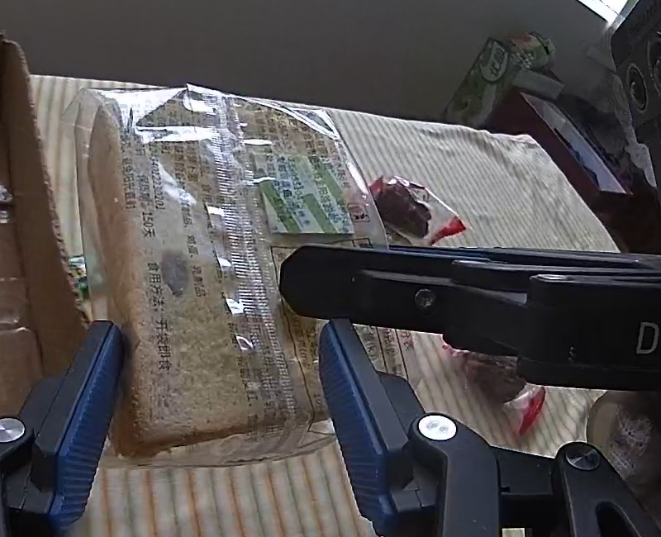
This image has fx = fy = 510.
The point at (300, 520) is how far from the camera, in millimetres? around 210 mm
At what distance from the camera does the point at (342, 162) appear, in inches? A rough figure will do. around 7 in
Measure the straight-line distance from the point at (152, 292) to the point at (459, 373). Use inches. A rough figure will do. around 10 in
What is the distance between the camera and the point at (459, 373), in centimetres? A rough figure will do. around 31 cm
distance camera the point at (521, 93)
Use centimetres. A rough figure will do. around 97 cm
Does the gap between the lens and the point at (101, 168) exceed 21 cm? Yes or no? no
